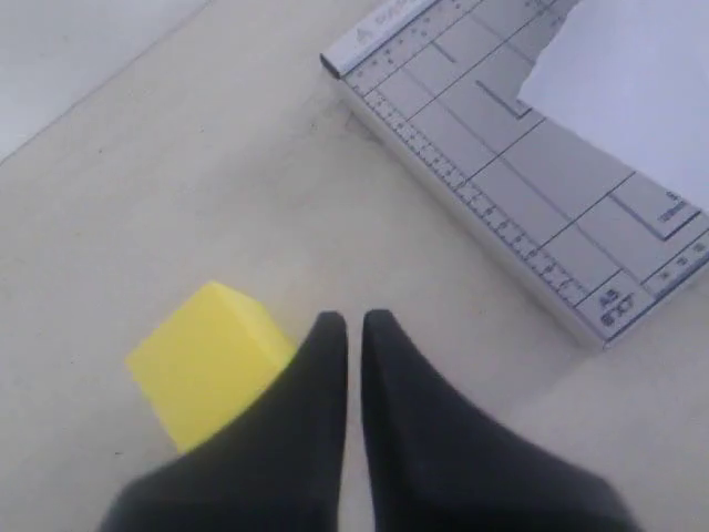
[INFO] Distance (the spot at pixel 297,470, the spot at pixel 352,242) (m): 0.264
[INFO] the spot at pixel 273,262 z distance from camera (m): 0.334
[INFO] the spot at pixel 139,112 distance to camera (m): 0.402
